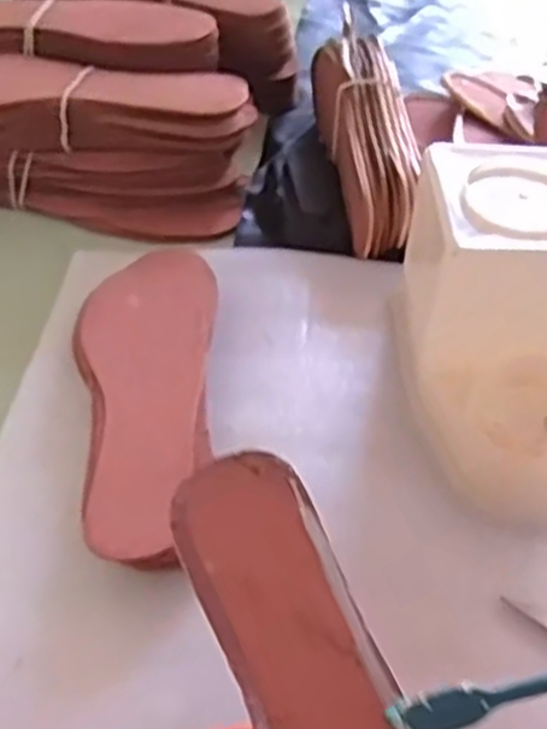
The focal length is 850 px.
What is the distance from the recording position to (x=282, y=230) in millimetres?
621

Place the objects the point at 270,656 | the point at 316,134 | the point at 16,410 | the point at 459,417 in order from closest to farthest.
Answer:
the point at 270,656 < the point at 459,417 < the point at 16,410 < the point at 316,134

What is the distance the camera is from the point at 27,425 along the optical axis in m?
0.505

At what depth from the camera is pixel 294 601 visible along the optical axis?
0.959ft

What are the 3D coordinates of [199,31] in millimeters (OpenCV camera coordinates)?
(-54, -250, 680)

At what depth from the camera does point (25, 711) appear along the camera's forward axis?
36.3 centimetres

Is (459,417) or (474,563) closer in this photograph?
(474,563)

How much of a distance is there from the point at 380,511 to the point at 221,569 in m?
0.136

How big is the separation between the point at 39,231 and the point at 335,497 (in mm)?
336

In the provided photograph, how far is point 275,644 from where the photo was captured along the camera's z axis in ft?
0.939

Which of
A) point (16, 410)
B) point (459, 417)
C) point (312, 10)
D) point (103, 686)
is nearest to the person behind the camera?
point (103, 686)

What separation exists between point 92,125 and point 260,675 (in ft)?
1.554

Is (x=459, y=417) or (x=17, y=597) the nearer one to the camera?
(x=17, y=597)

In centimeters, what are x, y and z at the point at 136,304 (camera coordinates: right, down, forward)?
(-8.2, -3.5, 53.3)

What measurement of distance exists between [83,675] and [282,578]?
13.2cm

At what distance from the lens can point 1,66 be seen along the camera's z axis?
27.31 inches

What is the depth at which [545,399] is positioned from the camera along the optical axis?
450mm

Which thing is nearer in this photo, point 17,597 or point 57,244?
point 17,597

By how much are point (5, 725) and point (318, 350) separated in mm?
267

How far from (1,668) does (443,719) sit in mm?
213

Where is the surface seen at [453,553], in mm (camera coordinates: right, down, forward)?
(89, 94, 410)

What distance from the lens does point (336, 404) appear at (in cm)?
48.7

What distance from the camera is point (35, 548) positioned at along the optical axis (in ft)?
1.416
